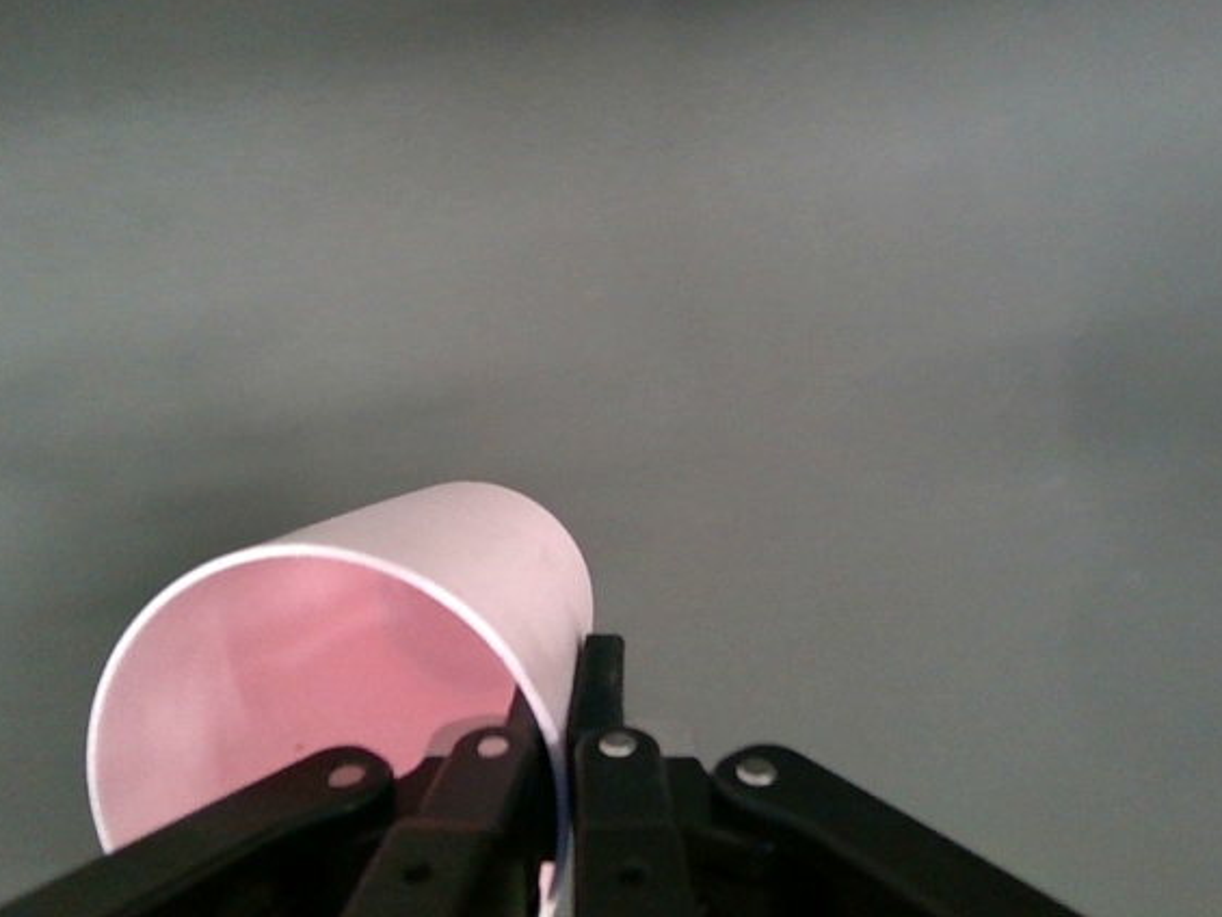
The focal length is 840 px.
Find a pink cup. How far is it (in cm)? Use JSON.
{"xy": [388, 626], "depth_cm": 20.5}
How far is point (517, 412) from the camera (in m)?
0.500
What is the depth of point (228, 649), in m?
0.168
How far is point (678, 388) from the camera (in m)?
0.495
